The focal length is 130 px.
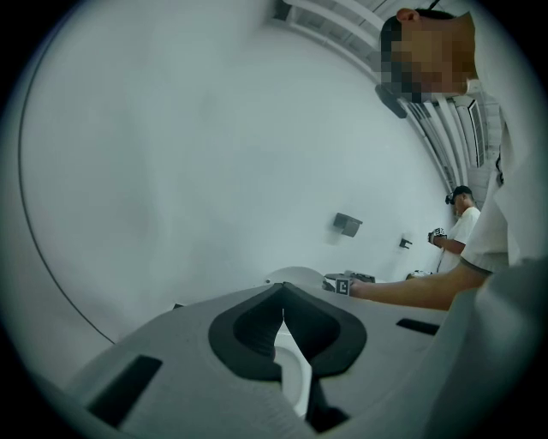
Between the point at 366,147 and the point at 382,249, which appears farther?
the point at 382,249

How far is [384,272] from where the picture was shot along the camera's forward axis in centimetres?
123.0

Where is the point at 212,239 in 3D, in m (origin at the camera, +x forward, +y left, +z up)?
(0.729, 0.395, -0.121)

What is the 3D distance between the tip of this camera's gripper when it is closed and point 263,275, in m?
0.822

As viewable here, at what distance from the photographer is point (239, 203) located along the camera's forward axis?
28.46 inches

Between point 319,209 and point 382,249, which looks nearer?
point 319,209

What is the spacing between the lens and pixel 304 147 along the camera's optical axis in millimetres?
734

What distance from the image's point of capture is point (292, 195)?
2.570 feet

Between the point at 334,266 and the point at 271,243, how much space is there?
58.1 cm

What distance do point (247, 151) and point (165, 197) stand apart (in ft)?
1.776

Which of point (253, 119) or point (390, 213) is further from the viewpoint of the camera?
point (390, 213)

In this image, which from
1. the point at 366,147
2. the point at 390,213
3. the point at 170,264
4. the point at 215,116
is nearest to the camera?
the point at 215,116

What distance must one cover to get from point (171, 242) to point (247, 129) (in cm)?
81.2

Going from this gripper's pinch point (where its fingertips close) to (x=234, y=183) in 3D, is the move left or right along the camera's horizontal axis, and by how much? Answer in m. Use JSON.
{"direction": "left", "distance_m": 0.255}

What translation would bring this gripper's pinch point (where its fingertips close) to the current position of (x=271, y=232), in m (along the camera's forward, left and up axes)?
(0.694, 0.048, -0.029)

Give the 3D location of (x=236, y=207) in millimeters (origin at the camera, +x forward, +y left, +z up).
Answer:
(724, 239, 67)

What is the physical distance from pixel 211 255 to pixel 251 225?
322 mm

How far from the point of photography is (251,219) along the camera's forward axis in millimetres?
758

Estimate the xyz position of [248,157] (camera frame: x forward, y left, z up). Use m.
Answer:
(0.677, 0.166, 0.350)

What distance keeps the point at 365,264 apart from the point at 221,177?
4.631ft

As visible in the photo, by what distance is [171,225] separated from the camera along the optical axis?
64.4 cm

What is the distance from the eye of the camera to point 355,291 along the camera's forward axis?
30.8cm

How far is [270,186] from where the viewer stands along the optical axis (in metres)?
0.742

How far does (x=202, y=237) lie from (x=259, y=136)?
0.682 m

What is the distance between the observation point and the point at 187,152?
1.926ft

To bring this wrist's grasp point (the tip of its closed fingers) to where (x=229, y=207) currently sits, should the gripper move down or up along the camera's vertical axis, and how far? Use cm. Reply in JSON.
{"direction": "up", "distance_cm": 12.5}

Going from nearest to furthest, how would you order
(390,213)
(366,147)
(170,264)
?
(170,264) < (366,147) < (390,213)
